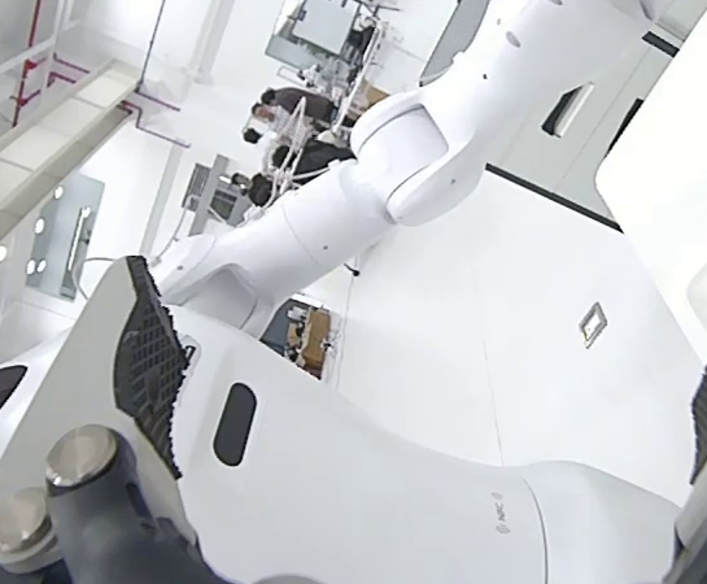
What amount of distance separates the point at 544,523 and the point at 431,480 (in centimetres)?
10.0

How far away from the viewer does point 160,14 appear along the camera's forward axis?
229.89 inches

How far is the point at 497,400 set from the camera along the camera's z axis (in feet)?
10.454

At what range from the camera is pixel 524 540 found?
0.499 m

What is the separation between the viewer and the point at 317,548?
42.0 cm

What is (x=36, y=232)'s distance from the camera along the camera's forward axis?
644.7cm

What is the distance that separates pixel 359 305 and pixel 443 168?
5.488 meters

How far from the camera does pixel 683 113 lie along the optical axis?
75.8cm

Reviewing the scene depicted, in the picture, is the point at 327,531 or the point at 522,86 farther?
the point at 522,86

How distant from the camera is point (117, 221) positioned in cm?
643.9

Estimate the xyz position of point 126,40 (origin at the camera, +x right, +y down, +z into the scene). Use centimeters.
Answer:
(-213.3, -231.3, 600.7)

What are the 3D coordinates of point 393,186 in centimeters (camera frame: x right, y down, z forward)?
(2.8, -9.1, 55.3)

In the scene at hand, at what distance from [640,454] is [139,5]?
5772mm

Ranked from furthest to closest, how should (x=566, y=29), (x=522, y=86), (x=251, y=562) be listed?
(x=522, y=86)
(x=566, y=29)
(x=251, y=562)

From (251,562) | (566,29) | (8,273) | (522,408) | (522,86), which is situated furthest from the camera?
(8,273)

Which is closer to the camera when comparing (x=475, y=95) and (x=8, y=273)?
(x=475, y=95)

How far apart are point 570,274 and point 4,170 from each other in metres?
4.931

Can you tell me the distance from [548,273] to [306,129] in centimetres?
181.6

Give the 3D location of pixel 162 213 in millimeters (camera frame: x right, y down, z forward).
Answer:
(-1861, -754, 6402)

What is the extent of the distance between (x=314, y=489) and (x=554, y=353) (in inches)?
98.00

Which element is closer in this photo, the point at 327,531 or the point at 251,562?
the point at 251,562

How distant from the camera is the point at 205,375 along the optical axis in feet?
1.533

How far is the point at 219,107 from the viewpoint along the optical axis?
6.159 m
